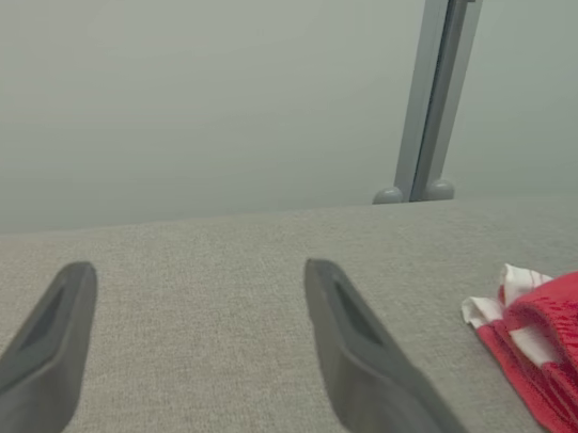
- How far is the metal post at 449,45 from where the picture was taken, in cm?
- ~65.8 cm
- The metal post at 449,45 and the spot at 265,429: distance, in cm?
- ~56.8 cm
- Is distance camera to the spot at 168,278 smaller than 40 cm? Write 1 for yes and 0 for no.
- 1
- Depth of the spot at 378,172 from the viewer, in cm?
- ~70.8 cm
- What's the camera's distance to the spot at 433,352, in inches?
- ~10.1 in
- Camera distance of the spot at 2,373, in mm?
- ~71 mm
